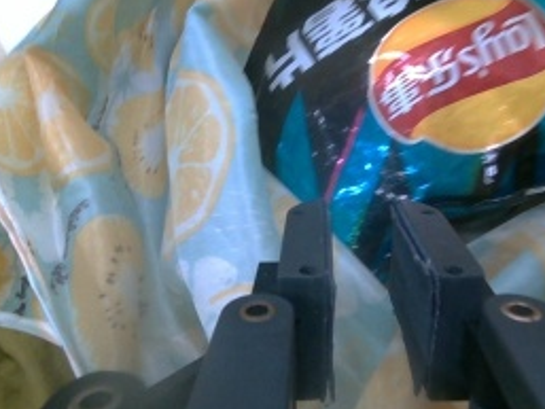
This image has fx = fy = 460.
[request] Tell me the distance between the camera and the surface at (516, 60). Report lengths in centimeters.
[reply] ~13.3 cm
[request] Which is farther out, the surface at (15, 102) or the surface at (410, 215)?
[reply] the surface at (15, 102)
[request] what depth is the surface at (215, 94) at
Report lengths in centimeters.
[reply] ~14.7 cm
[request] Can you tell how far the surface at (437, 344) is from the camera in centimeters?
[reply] ~7.4 cm
